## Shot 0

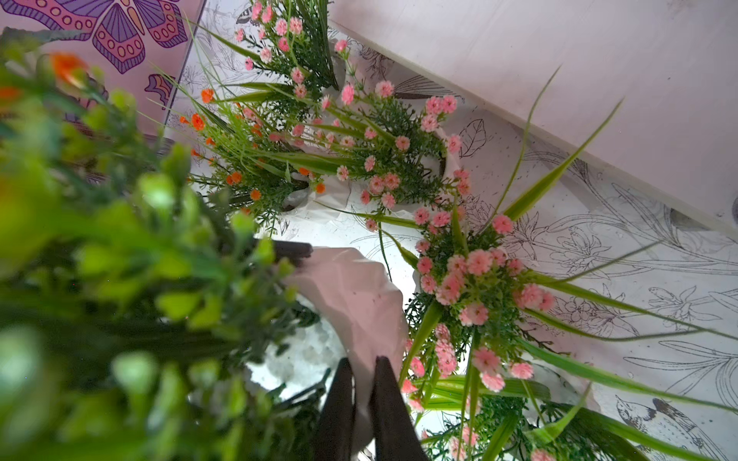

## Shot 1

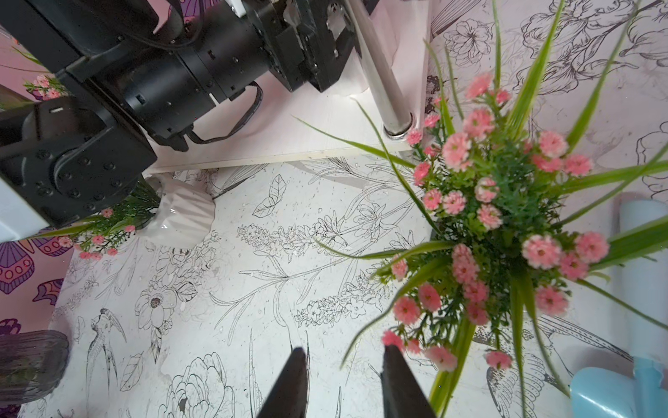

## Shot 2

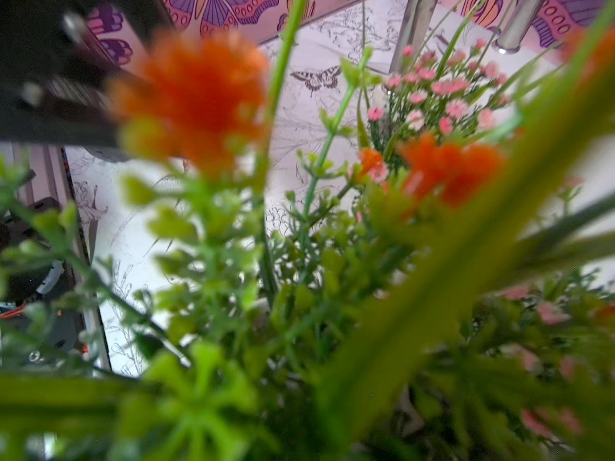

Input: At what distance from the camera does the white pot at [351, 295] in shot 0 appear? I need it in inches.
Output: Close to 3.9 inches.
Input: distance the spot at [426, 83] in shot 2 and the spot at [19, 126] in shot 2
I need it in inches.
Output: It comes to 8.0 inches.
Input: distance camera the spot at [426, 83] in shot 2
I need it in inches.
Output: The spot at [426, 83] in shot 2 sits about 6.9 inches away.
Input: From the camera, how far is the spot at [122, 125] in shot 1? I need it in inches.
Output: It's about 7.7 inches away.
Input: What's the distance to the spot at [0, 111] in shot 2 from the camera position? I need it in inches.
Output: It's about 2.4 inches away.
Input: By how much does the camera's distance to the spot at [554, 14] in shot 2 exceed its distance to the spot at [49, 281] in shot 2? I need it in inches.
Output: 7.2 inches farther.
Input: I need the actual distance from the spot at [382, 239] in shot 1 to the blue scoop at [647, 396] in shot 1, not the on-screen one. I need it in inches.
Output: It's about 8.2 inches.
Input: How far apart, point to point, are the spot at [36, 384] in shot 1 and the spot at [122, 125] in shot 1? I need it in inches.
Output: About 22.1 inches, straight-line.
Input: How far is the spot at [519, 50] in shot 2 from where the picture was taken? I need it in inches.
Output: It's 13.6 inches away.
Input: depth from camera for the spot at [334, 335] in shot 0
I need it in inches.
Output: Estimated at 3.8 inches.
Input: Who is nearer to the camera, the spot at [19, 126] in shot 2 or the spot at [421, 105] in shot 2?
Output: The spot at [19, 126] in shot 2 is nearer.
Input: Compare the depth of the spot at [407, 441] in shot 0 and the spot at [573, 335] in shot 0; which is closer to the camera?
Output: That would be the spot at [407, 441] in shot 0.
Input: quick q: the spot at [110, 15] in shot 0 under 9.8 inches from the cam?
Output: No
